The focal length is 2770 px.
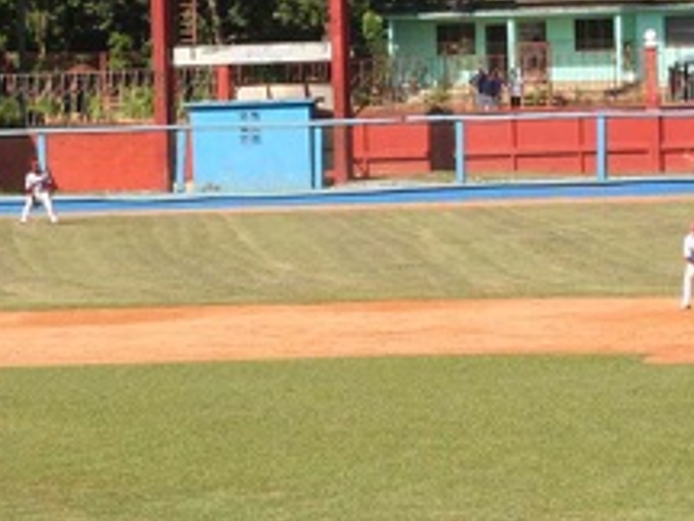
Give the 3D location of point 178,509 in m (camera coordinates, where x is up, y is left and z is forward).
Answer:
(-2.18, 1.48, 24.37)

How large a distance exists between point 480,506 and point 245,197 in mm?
41411

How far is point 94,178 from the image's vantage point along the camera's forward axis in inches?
2652

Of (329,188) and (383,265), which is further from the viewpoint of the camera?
(329,188)

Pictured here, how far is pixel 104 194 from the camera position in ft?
219

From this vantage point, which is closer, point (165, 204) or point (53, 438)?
point (53, 438)

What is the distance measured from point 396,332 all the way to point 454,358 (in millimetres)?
4341

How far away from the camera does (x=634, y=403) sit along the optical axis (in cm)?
3080

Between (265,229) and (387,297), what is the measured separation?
36.6 feet

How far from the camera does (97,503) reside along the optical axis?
24.9m

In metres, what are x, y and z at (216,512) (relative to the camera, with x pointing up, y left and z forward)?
(-2.19, 1.13, 24.13)

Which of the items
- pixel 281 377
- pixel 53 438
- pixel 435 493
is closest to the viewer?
pixel 435 493

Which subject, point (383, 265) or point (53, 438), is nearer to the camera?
point (53, 438)

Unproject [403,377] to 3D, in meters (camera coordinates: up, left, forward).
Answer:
(-1.46, -0.70, 34.49)

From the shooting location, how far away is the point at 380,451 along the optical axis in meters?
27.7

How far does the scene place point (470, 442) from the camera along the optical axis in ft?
92.7

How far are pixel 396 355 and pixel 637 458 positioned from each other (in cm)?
1110

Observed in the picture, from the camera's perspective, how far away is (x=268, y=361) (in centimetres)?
3746

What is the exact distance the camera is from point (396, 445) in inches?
1108

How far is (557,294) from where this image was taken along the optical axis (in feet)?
153

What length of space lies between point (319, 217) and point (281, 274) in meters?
9.21

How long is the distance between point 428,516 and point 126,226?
36.6 metres

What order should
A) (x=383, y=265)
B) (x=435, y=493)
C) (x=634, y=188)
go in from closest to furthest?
1. (x=435, y=493)
2. (x=383, y=265)
3. (x=634, y=188)
